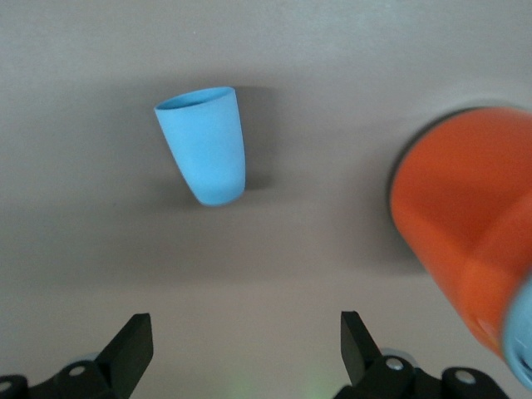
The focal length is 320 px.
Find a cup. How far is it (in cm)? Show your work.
Pixel: (204, 144)
Endpoints: (193, 92), (215, 205)
Size in pixels = sqrt((215 - 193)^2 + (205 - 92)^2) = 115 px
Physical size: about 11.7 cm
Distance from the camera = focal length * physical size / size in pixels = 320 * 11.7 / 115 = 32.6 cm
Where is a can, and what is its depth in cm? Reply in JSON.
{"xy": [465, 241], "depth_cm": 23.0}
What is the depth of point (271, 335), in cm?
47.0
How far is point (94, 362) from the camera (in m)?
0.11
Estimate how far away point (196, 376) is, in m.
0.52
